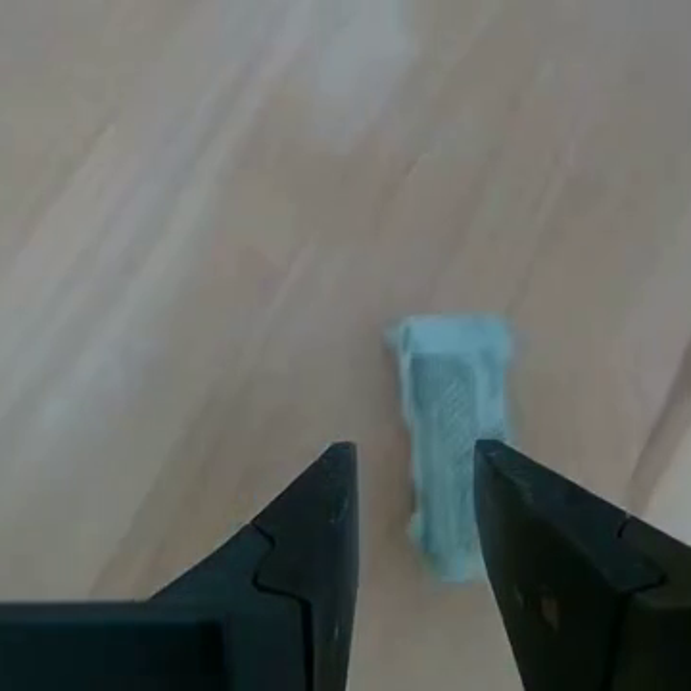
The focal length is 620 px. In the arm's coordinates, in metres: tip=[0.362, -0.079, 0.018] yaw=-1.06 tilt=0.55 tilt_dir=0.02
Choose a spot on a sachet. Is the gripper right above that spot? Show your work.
Sachet: at (455, 411)
Going straight down, the gripper lands at: (374, 456)
Error right in the picture ≈ 0.016 m
Error up in the picture ≈ 0.010 m
Picture right, in the arm's axes = (cos(yaw), sin(yaw)) = (cos(-1.06), sin(-1.06)) = (0.489, -0.872)
Picture up, in the arm's axes = (-sin(yaw), cos(yaw)) = (0.872, 0.489)
Move = error right · picture right + error up · picture up = 0.016 · (0.489, -0.872) + 0.010 · (0.872, 0.489) = (0.017, -0.009) m
New position = tip + move = (0.362, -0.079) + (0.017, -0.009) = (0.379, -0.088) m
Distance to move = √(0.017² + (-0.009)²) = 0.019 m
Lined up (within 0.02 m)? 0.019 < 0.02, so yes
